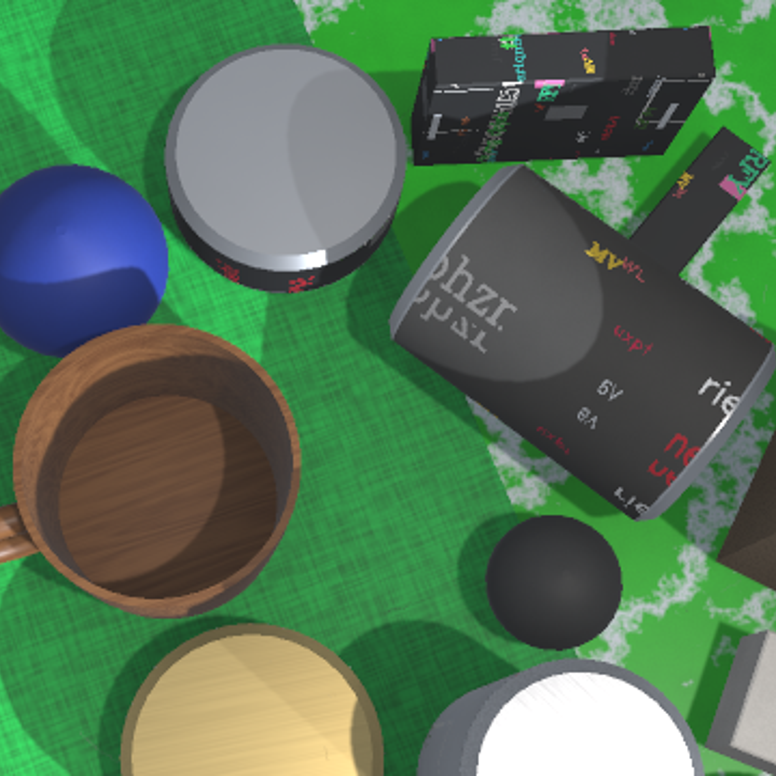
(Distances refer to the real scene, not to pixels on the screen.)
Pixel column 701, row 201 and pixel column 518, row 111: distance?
8.0 cm.
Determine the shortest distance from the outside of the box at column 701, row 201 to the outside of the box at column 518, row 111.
1.0 cm.
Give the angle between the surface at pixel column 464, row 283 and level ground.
29 deg.
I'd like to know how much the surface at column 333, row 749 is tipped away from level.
0 deg.
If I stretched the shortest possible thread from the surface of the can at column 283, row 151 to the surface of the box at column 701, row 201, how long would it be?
8.1 cm.
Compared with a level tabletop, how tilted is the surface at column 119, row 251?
36 deg.
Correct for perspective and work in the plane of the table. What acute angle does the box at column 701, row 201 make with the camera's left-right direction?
51 deg.
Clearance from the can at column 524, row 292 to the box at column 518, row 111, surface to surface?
1.8 cm.
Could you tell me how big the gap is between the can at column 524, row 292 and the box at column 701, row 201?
1.4 cm.
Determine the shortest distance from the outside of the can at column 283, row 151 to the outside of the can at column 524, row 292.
2.3 cm.
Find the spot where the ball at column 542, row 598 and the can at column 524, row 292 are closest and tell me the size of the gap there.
1.0 cm.
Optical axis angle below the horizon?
76 deg.
